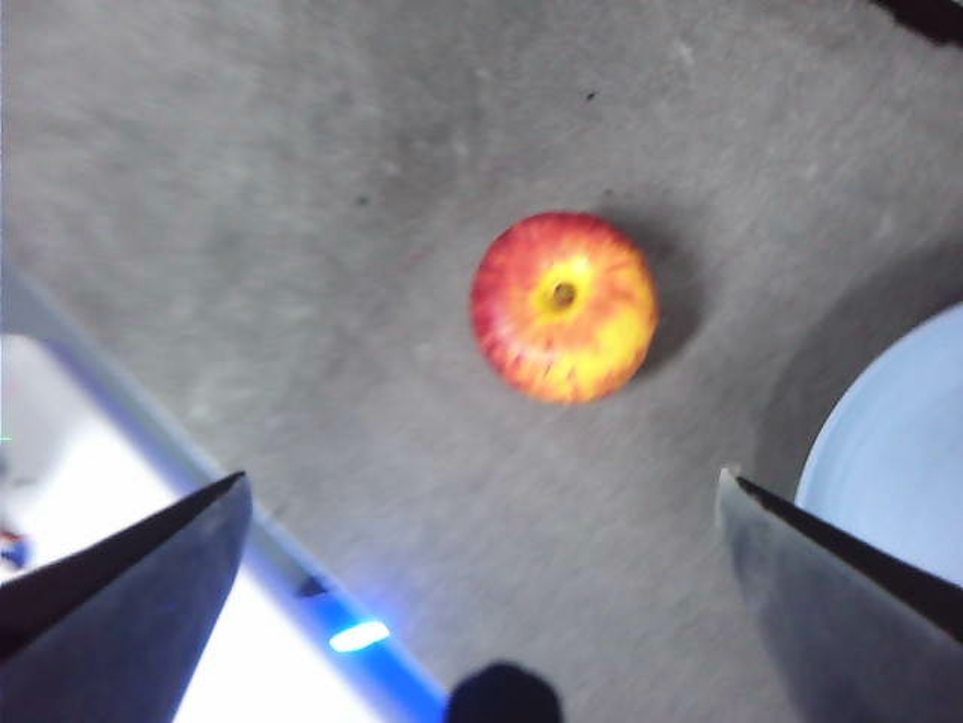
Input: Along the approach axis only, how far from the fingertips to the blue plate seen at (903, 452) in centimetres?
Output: 11.4
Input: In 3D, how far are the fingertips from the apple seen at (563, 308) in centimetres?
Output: 11.9
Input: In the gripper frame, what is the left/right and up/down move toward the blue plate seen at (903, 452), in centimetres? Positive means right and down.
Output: (15.7, 5.5)
